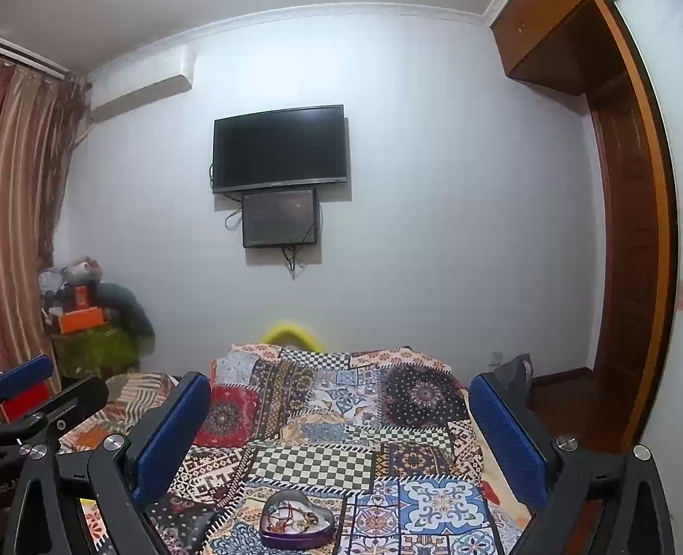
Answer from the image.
**What distance separates the point at (x=230, y=281) from the camera?
A) 3.0 ft B) 0.9 ft C) 1.6 ft D) 5.5 ft**
D

**What distance separates the point at (x=521, y=243) from the camera?
A) 5.3 ft B) 2.6 ft**
A

**What distance separates the point at (x=422, y=97) from the camera?
A) 5.0 ft B) 7.7 ft**
A

**What distance separates the point at (x=242, y=128) from the camera?
A) 3.3 ft B) 11.3 ft C) 7.5 ft D) 4.9 ft**
D

**What distance separates the point at (x=198, y=355) from the camera?
A) 5.7 ft B) 8.8 ft C) 13.5 ft D) 20.9 ft**
A

**What distance separates the point at (x=234, y=537) from the camera?
A) 0.6 ft B) 0.9 ft C) 1.4 ft D) 0.4 ft**
B

**In this image, is the point at (x=400, y=33) over 8.7 ft away from the camera?
A) Yes B) No**
B

